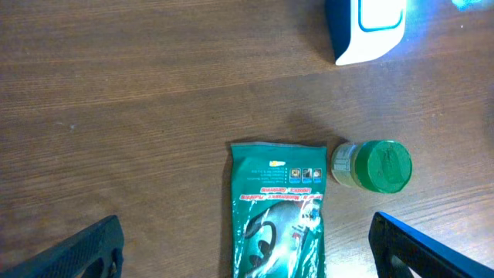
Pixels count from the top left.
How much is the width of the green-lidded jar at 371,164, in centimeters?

6.0cm

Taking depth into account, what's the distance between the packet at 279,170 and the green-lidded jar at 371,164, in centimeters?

11.4cm

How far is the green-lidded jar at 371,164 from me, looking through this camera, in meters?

0.300m

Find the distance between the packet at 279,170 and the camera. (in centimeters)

34.0cm

